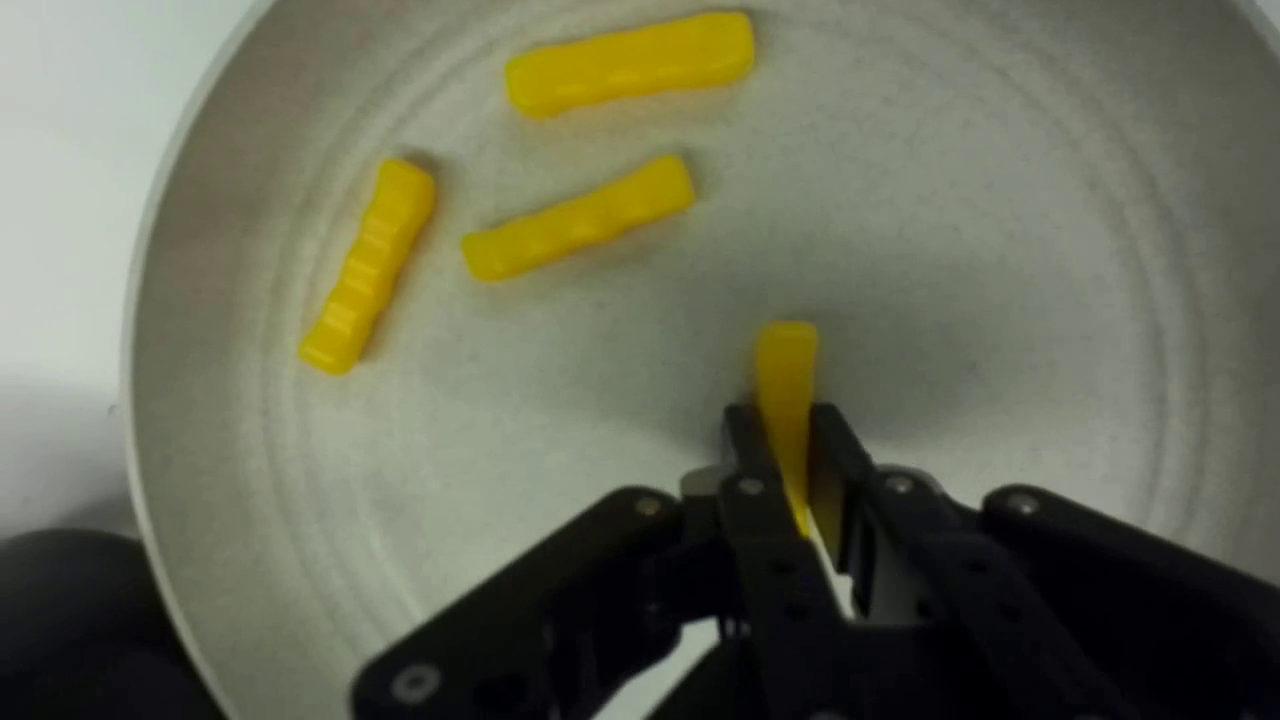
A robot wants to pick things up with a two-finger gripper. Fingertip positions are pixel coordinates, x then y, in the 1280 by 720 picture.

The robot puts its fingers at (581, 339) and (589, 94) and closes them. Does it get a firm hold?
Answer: No

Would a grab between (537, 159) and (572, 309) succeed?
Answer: Yes

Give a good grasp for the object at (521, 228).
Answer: [[555, 153], [610, 292]]

